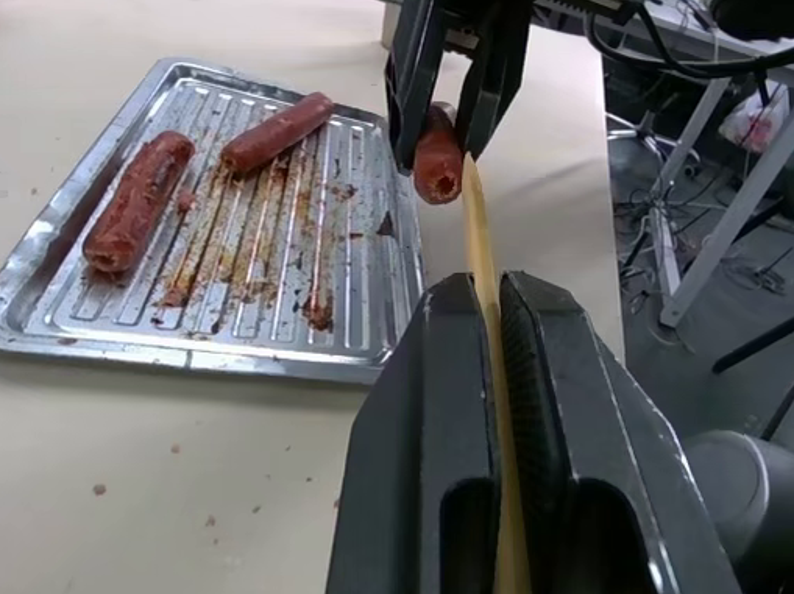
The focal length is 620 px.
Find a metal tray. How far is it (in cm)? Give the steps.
Pixel: (290, 262)
Edges: (50, 201), (417, 236)
Span in pixels = sqrt((417 - 50)**2 + (236 - 201)**2) = 369 px
True span ~ 14.6 cm
Depth = focal length * true span / span in pixels = 620 * 14.6 / 369 = 24.5 cm
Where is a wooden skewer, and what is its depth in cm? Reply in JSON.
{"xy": [512, 580], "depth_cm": 6.4}
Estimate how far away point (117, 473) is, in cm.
16.0
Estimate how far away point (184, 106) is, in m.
0.327
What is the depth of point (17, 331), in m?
0.182
